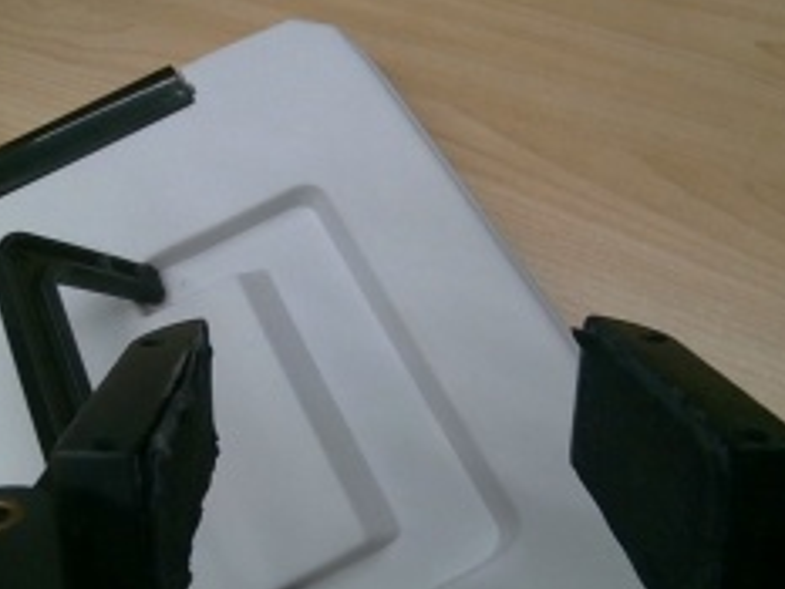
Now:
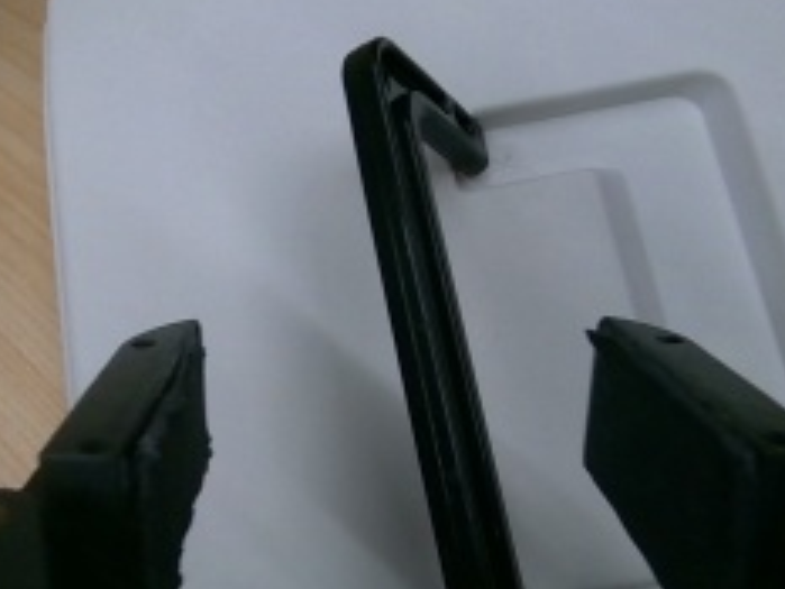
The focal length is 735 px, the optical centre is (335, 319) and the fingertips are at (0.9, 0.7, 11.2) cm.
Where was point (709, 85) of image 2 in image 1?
[312, 192]
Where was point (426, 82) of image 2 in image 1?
[69, 251]
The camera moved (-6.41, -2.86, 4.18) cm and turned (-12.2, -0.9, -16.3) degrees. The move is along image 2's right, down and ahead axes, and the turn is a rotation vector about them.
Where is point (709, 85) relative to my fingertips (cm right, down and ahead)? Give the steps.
In image 1: (312, 192)
Lens distortion: small
Without the rotation = (312, 192) rotated by (12.2, 0.9, 16.3) degrees = (384, 24)
Shift in x = 384 - 709 = -325 px
Pixels from centre = 384 - 335 = 49 px
Depth = (focal length * move right - pixels from centre * move ahead) / shift = (735 * (-6.41) - 49 * 4.18) / (-325) = (-4711.35 - 204.82) / (-325) = -4916.17 / (-325) = 15.1 cm
Right of the camera = (x - centre x) * depth / focal length = (709 - 335) * 15.1 / 735 = 7.7 cm
Down from the camera = (y - centre y) * depth / focal length = (85 - 319) * 15.1 / 735 = -4.8 cm
Offset = (right, down, depth) - fingertips = (7.7, -4.8, 15.1) - (0.9, 0.7, 11.2) = (6.8, -5.5, 3.9) cm
Between the fingers? no
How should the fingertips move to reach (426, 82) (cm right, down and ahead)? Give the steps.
In image 1: (69, 251)
Lens distortion: small
Without the rotation = (69, 251) rotated by (12.2, 0.9, 16.3) degrees = (122, 15)
Shift in x = 122 - 426 = -304 px
Pixels from centre = 122 - 335 = -213 px
Depth = (focal length * move right - pixels from centre * move ahead) / shift = (735 * (-6.41) - (-213) * 4.18) / (-304) = (-4711.35 - (-890.34)) / (-304) = -3821.01 / (-304) = 12.6 cm
Right of the camera = (x - centre x) * depth / focal length = (426 - 335) * 12.6 / 735 = 1.6 cm
Down from the camera = (y - centre y) * depth / focal length = (82 - 319) * 12.6 / 735 = -4.1 cm
Offset = (right, down, depth) - fingertips = (1.6, -4.1, 12.6) - (0.9, 0.7, 11.2) = (0.7, -4.8, 1.4) cm
Between the fingers? no
